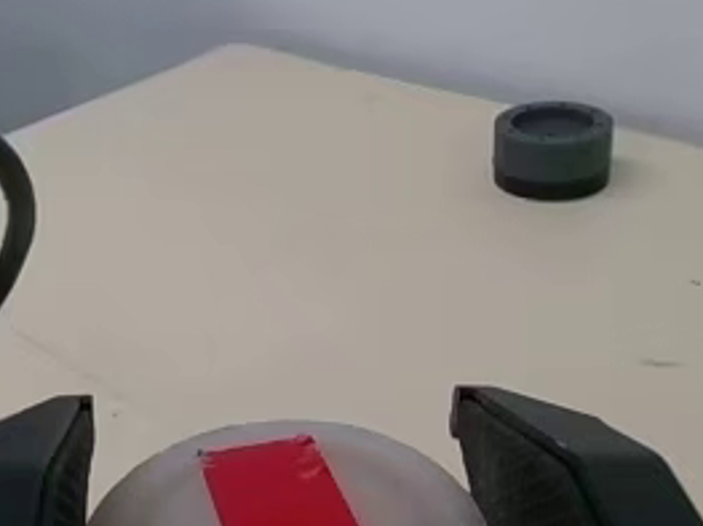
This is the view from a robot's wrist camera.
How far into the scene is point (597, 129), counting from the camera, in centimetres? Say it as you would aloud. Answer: sixty centimetres
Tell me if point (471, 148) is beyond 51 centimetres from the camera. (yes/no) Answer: yes
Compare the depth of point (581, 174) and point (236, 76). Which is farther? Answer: point (236, 76)
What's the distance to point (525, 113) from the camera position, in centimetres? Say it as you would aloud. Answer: sixty-two centimetres
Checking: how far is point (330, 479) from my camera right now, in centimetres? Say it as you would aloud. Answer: nine centimetres
